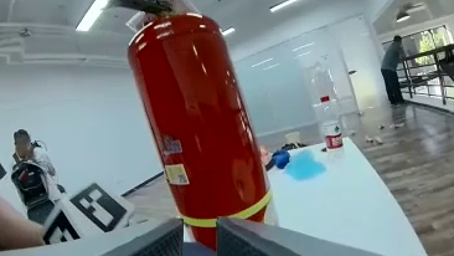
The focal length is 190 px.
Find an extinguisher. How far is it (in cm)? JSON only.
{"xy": [182, 68], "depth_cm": 18.1}
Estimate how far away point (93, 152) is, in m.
3.197
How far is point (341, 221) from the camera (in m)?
0.306
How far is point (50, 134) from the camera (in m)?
2.637
